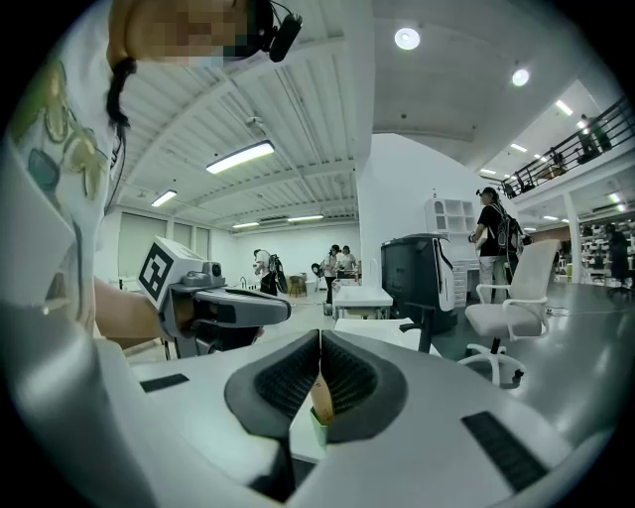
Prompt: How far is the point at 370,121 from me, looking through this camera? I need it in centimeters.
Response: 136.7 centimeters.

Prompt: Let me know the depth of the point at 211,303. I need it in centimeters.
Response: 14.3 centimeters.

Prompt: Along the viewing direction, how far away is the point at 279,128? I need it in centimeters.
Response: 172.0 centimeters.

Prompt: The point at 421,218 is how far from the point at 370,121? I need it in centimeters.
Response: 213.3 centimeters.

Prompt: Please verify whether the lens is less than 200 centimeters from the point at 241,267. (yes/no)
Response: No.

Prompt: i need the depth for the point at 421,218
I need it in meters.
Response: 2.668 meters.

